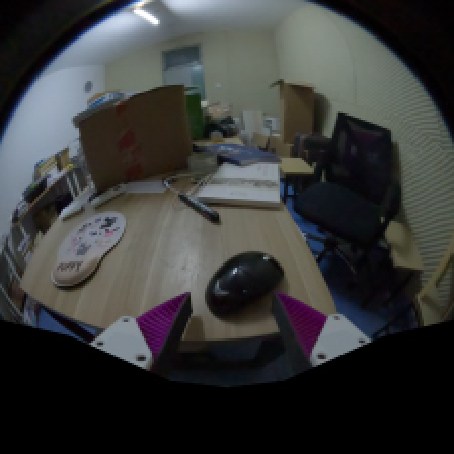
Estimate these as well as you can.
(1) Along the viewing direction, how far away is the cardboard box at (144, 134) in inches? Use a full sentence.
Solution: Measured from the camera, the cardboard box at (144, 134) is 19.0 in away.
(2) Is the mouse more than 2.6 in in width? Reply YES or NO.
Solution: NO
(3) What depth does the camera see the mouse at in inches? Use a full sentence.
Solution: As far as I can tell, the mouse is 7.3 in from the camera.
(4) What's the length of the vector from the cardboard box at (144, 134) to the mouse at (244, 278) in inches? Use a full sentence.
Solution: The vector from the cardboard box at (144, 134) to the mouse at (244, 278) has a length of 21.6 in.
